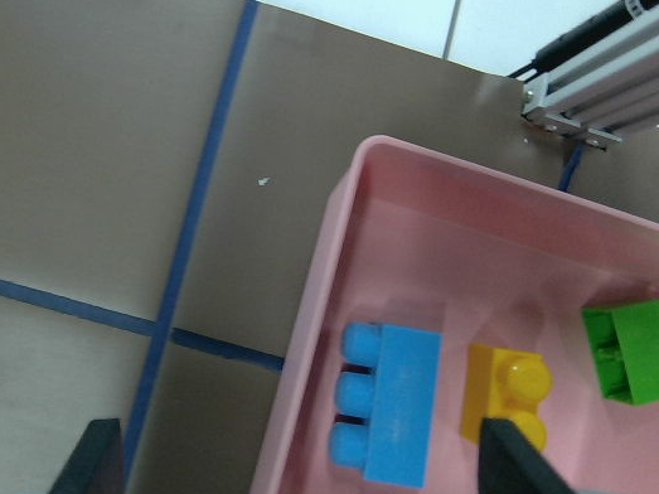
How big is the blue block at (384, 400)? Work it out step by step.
Actual size ~ 9.4 cm
Edges: (375, 481), (393, 326)
Size in pixels = sqrt((393 - 375)**2 + (481 - 326)**2) = 156 px
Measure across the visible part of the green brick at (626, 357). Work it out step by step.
Actual size ~ 6.2 cm
Edges: (620, 307), (632, 403)
Size in pixels = sqrt((632 - 620)**2 + (403 - 307)**2) = 97 px
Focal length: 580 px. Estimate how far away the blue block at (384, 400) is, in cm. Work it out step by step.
Distance = focal length * actual size / size in pixels = 580 * 9.4 / 156 = 34.9 cm
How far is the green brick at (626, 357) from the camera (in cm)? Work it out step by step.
Distance = focal length * actual size / size in pixels = 580 * 6.2 / 97 = 37.1 cm
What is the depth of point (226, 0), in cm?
41.4
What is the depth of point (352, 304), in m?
0.396
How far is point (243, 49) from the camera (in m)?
0.411
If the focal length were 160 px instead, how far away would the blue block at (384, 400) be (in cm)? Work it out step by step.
Distance = focal length * actual size / size in pixels = 160 * 9.4 / 156 = 9.6 cm
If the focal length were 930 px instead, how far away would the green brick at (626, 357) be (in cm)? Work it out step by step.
Distance = focal length * actual size / size in pixels = 930 * 6.2 / 97 = 59.4 cm
